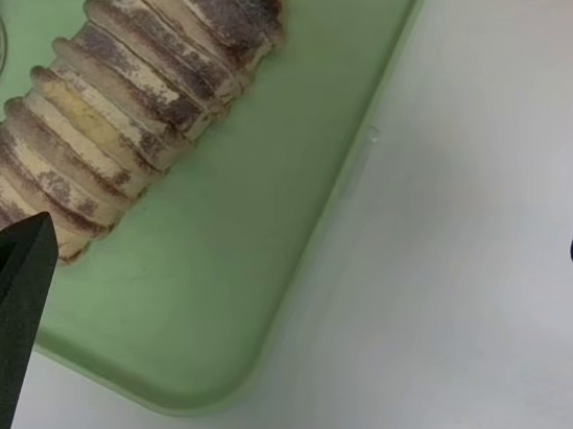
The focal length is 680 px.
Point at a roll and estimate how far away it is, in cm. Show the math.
Location: (134, 80)
Edge pixels: (69, 38), (196, 142)
Apparent span = sqrt((196 - 69)^2 + (142 - 38)^2) = 164 px
Physical span ≈ 6.2 cm
Depth = focal length * physical span / apparent span = 680 * 6.2 / 164 = 25.7 cm
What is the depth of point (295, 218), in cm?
27.8
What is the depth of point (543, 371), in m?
0.26
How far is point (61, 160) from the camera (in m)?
0.25
